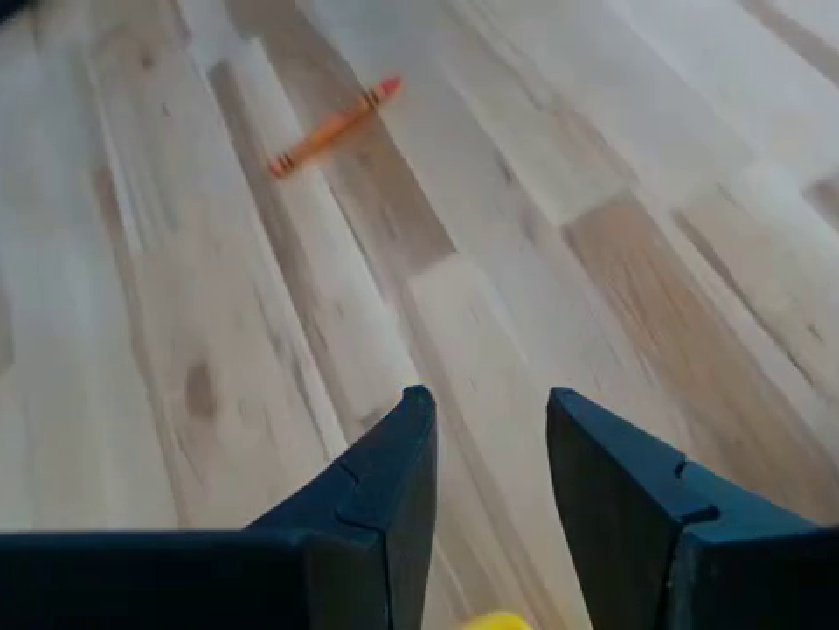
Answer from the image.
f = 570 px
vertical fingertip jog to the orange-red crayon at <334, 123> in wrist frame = 44 millimeters up.
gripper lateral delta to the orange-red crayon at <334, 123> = 75 millimeters left.
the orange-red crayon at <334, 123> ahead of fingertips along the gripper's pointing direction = 249 millimeters.
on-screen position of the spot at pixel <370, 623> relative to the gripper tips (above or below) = Below.
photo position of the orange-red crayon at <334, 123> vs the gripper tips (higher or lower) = Higher.
